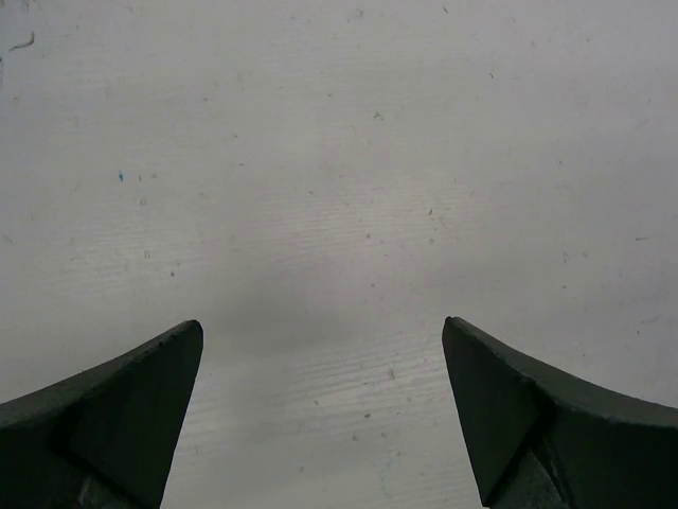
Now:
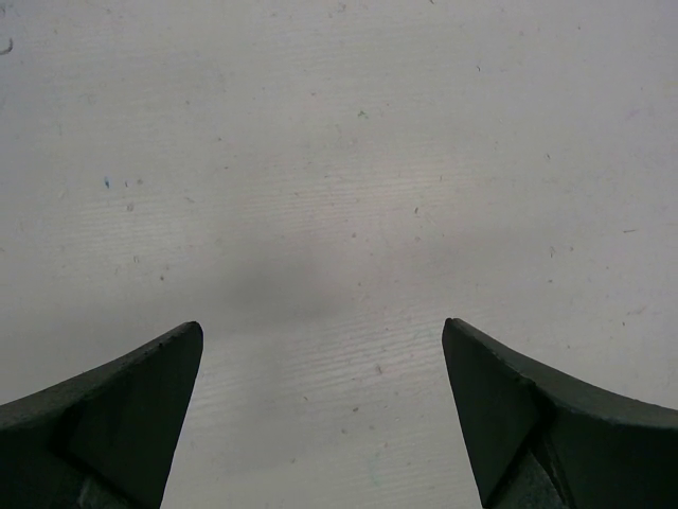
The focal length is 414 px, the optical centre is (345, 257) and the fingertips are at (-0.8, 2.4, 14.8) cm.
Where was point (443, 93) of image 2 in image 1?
[457, 98]
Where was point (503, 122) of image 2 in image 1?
[516, 128]
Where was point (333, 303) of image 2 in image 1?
[346, 304]
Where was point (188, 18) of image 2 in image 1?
[209, 18]
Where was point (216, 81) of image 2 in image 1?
[235, 79]
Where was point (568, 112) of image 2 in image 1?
[579, 120]
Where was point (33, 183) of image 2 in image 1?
[46, 174]
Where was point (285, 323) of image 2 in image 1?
[296, 325]
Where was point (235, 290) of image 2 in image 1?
[246, 289]
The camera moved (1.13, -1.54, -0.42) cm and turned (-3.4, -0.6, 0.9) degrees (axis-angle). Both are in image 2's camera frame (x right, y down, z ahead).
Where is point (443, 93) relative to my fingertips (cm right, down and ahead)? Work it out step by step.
Match in image 1: (457, 98)
Lens distortion: small
With the camera's turn undone = (457, 98) rotated by (3.4, 0.6, -0.9) degrees = (462, 67)
Disparity in y = 67 - 93 = -26 px
Pixels from centre = 67 - 257 = -190 px
Depth = (focal length * move down - pixels from centre * move ahead) / disparity = (414 * (-1.54) - (-190) * (-0.42)) / (-26) = (-637.56 - 79.8) / (-26) = -717.36 / (-26) = 27.6 cm
Right of the camera = (x - centre x) * depth / focal length = (443 - 345) * 27.6 / 414 = 6.5 cm
Down from the camera = (y - centre y) * depth / focal length = (93 - 257) * 27.6 / 414 = -10.9 cm
From the fingertips = (right, down, depth) - fingertips = (6.5, -10.9, 27.6) - (-0.8, 2.4, 14.8) = (7.3, -13.3, 12.8) cm
Between the fingers? no
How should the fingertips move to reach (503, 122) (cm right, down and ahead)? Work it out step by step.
Match in image 1: (516, 128)
Lens distortion: small
With the camera's turn undone = (516, 128) rotated by (3.4, 0.6, -0.9) degrees = (522, 97)
Disparity in y = 97 - 122 = -25 px
Pixels from centre = 97 - 257 = -160 px
Depth = (focal length * move down - pixels from centre * move ahead) / disparity = (414 * (-1.54) - (-160) * (-0.42)) / (-25) = (-637.56 - 67.2) / (-25) = -704.76 / (-25) = 28.2 cm
Right of the camera = (x - centre x) * depth / focal length = (503 - 345) * 28.2 / 414 = 10.8 cm
Down from the camera = (y - centre y) * depth / focal length = (122 - 257) * 28.2 / 414 = -9.2 cm
From the fingertips = (right, down, depth) - fingertips = (10.8, -9.2, 28.2) - (-0.8, 2.4, 14.8) = (11.6, -11.6, 13.4) cm
Between the fingers? no
